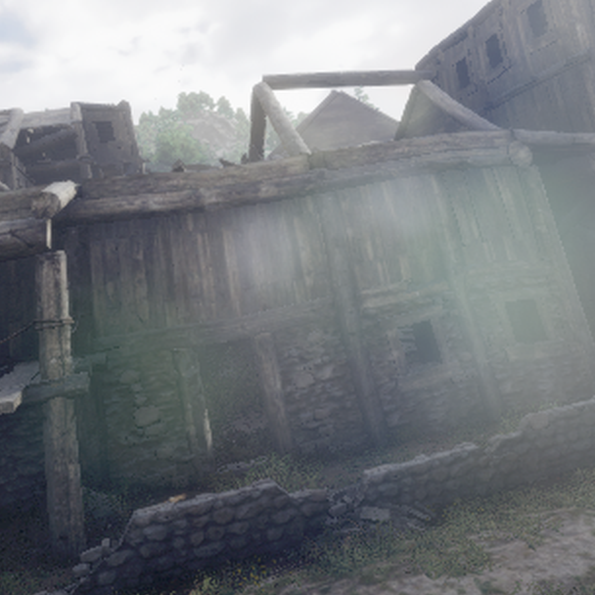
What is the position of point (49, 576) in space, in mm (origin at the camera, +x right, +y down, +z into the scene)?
(-3068, 3365, 9101)

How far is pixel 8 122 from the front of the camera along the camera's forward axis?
85.9 ft

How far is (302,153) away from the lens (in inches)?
510

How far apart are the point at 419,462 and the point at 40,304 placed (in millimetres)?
5835

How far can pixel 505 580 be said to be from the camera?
702cm

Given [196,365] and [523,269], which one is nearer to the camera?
[196,365]

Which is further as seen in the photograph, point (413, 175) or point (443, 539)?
point (413, 175)

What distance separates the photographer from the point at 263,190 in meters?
12.3

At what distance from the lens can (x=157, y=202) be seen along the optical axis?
1190 cm

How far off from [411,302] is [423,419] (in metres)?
2.25

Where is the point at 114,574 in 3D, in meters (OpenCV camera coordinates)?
(-2.09, 3.11, 8.39)

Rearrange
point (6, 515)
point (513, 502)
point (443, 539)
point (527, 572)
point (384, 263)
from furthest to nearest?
point (384, 263) → point (6, 515) → point (513, 502) → point (443, 539) → point (527, 572)

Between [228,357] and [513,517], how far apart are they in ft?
44.6

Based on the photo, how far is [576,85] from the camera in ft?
48.0

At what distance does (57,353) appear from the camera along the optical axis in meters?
9.54

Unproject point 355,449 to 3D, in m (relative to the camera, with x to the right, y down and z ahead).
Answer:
(1.15, 2.71, 12.58)

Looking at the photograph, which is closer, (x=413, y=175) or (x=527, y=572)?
(x=527, y=572)

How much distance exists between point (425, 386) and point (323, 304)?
8.49 ft

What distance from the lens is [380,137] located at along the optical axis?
3244cm

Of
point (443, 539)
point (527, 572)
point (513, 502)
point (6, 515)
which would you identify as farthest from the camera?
point (6, 515)

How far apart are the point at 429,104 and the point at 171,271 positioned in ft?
30.6

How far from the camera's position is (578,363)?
13.5 meters

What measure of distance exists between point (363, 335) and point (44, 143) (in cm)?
1985
